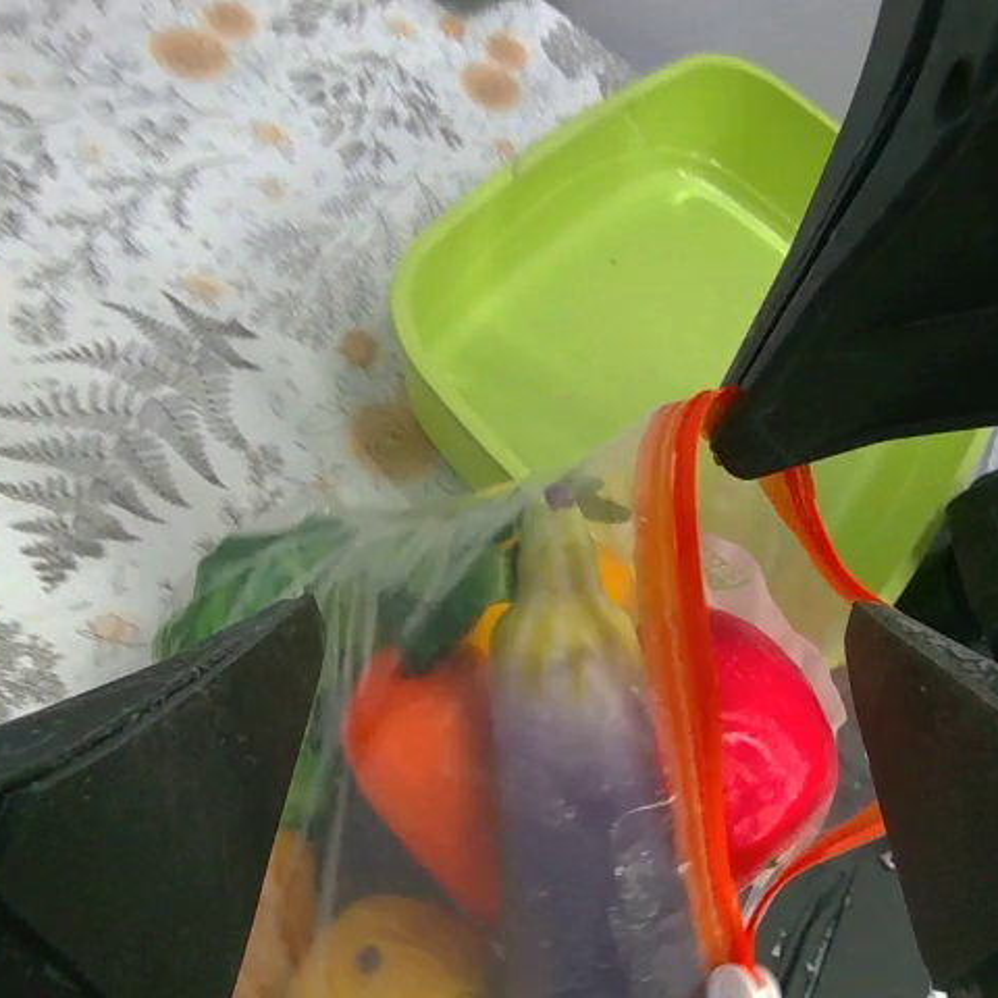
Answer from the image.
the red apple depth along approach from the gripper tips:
0.011 m
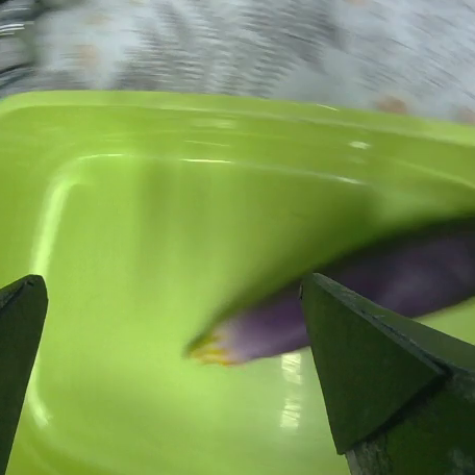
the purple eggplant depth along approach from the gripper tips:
0.058 m
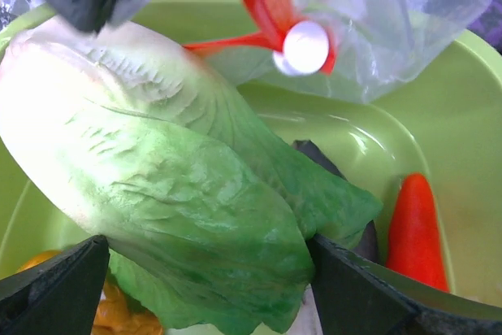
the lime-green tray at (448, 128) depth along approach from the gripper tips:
0.068 m
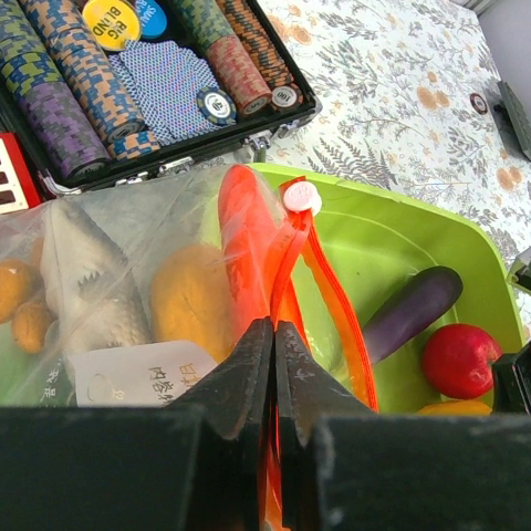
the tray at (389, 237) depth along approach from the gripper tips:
0.277 m
